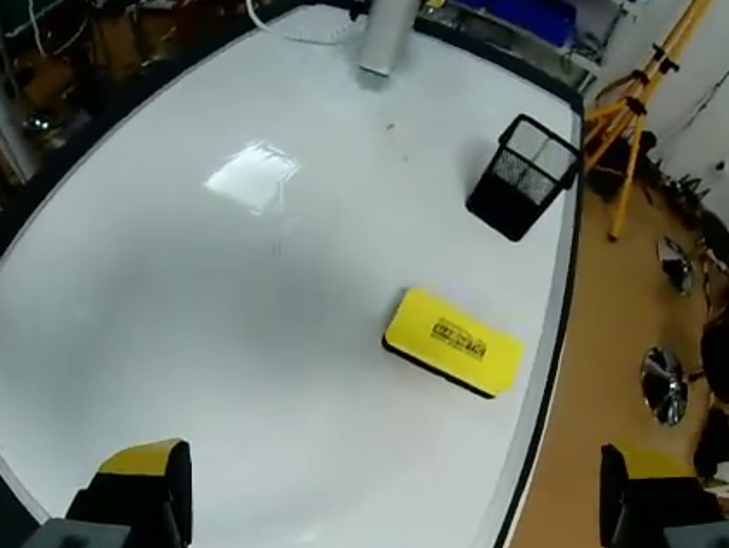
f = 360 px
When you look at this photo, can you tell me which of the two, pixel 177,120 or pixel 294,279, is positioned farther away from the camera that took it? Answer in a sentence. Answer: The more distant is pixel 177,120.
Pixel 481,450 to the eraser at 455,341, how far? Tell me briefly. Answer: approx 9.4 cm
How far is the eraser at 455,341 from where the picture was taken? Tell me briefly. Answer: Close to 27.7 cm.
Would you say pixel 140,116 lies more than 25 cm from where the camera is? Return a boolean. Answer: True
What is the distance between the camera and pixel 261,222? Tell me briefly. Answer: Depth: 33.5 cm.
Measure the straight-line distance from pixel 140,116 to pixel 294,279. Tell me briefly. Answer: Close to 33.7 cm.
